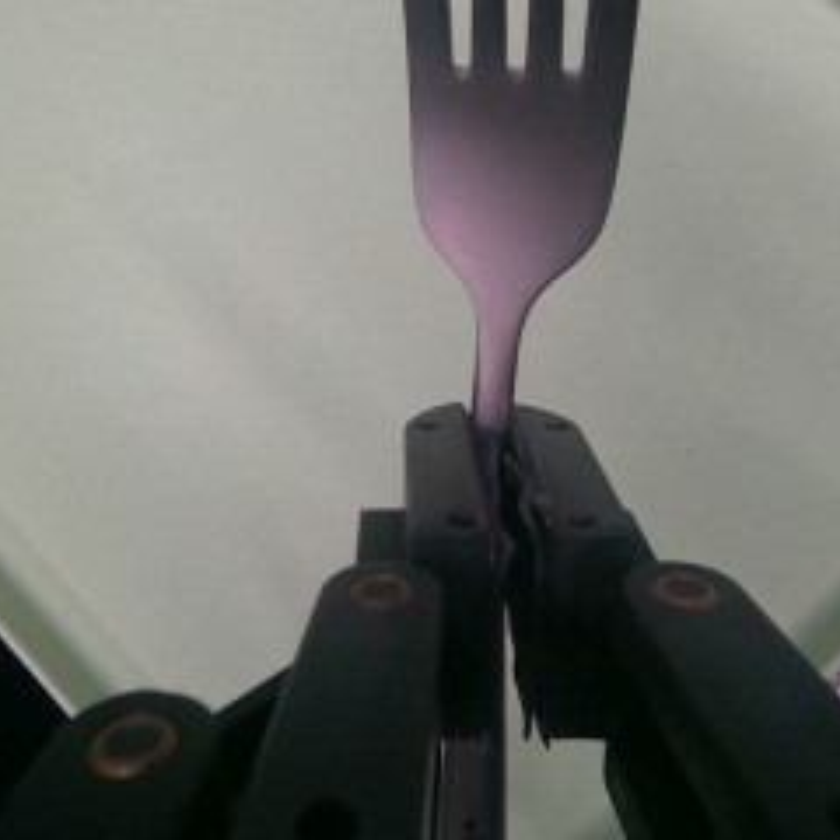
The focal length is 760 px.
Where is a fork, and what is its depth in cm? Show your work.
Pixel: (516, 131)
Edge pixels: (421, 217), (603, 217)
Span in the image = 603 − 421 = 182 px
Real span ≈ 2.3 cm
Distance from the camera = focal length × real span / span in the image = 760 × 2.3 / 182 = 9.6 cm
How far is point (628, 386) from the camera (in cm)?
18.9
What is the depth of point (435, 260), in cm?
19.8
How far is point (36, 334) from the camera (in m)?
0.216
